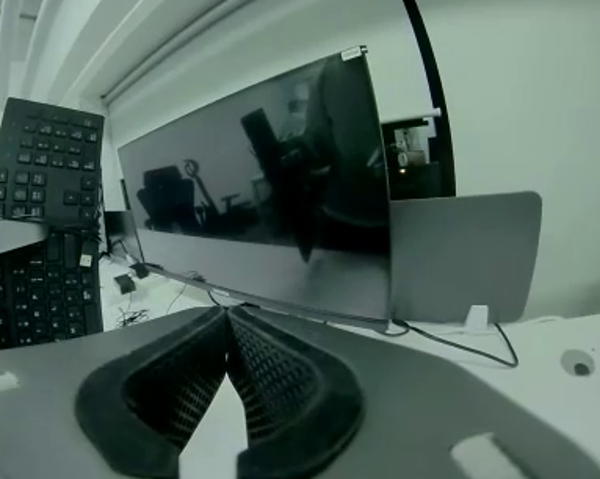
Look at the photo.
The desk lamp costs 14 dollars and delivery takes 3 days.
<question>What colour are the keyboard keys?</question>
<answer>The keyboard keys are black.</answer>
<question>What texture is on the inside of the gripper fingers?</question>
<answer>a mesh-like grid</answer>
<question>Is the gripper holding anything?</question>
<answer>nothing visible</answer>
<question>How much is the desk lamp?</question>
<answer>14 dollars</answer>
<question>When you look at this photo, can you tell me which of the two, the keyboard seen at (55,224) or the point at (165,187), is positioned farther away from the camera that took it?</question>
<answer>the point at (165,187)</answer>
